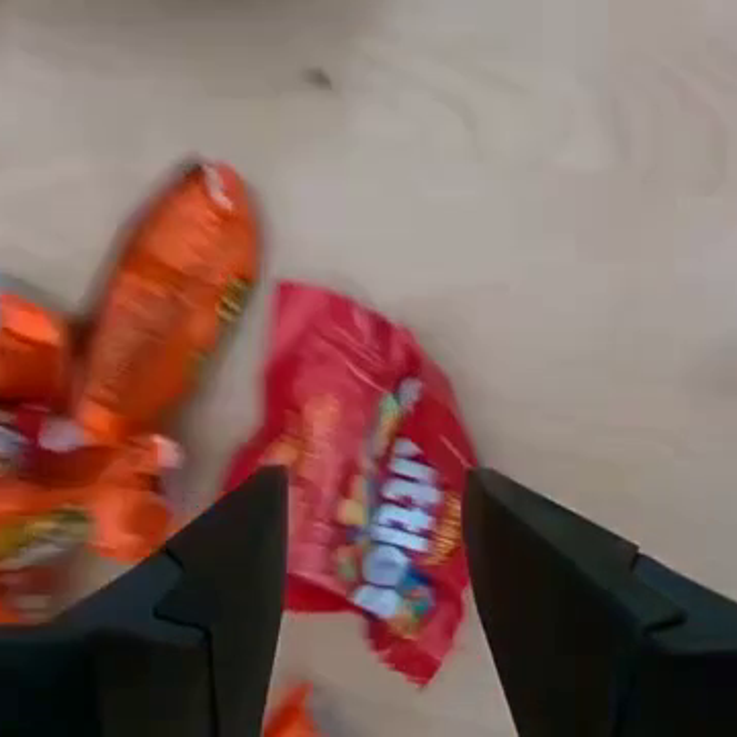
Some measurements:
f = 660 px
[request] Which way across the photo must the red candy packet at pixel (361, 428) be dragged so that it reaches the orange wrapper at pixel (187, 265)? Answer right or left.
[reply] left
[request] Is the orange wrapper located up or down from the red candy packet, as seen in the picture?
[reply] up
[request] Is the gripper opening of 1 centimetre wide enough to fit around the orange wrapper? Write 1 for yes and 0 for no.
[reply] 0
